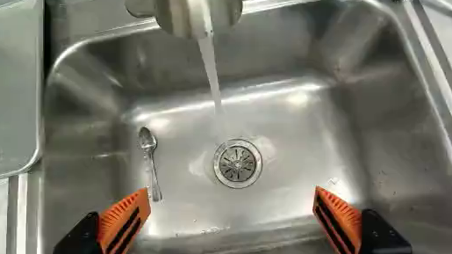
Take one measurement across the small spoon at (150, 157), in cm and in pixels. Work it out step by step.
True span ≈ 17.3 cm
Edges: (144, 126), (159, 200)
Span in pixels = √((159 - 144)² + (200 - 126)²) = 76 px
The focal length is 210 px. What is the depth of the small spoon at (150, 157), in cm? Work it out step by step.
Depth = focal length · true span / span in pixels = 210 · 17.3 / 76 = 47.8 cm
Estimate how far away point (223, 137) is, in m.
0.500
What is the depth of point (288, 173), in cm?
47.9
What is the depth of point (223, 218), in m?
0.470
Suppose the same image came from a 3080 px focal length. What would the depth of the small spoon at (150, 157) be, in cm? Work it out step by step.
Depth = focal length · true span / span in pixels = 3080 · 17.3 / 76 = 701.1 cm
